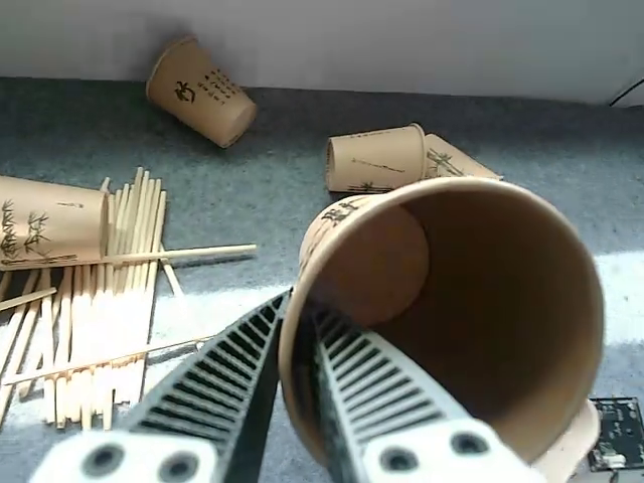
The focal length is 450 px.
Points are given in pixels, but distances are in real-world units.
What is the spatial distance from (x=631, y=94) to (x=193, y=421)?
645mm

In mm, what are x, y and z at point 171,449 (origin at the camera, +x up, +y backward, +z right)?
(-34, -74, -24)

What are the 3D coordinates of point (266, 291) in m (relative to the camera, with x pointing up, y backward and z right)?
(-0.042, -0.388, -0.047)

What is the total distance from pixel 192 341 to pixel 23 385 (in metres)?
0.12

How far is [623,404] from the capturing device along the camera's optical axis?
0.33 metres

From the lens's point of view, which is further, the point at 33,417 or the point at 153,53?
the point at 153,53

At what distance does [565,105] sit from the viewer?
0.56 metres

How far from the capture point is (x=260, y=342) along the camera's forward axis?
0.11 meters

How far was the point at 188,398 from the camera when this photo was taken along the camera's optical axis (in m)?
0.09

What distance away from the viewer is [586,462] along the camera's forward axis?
1.039 feet

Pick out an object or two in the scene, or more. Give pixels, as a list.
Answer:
- brown paper cup [473, 302]

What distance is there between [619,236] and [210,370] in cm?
44.4

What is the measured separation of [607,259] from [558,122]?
20.9cm

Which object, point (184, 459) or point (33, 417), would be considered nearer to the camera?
point (184, 459)

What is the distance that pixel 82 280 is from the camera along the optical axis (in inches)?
14.03

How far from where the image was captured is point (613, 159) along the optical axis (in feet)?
1.60

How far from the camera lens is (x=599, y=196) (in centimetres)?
46.1

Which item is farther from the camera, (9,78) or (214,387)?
(9,78)
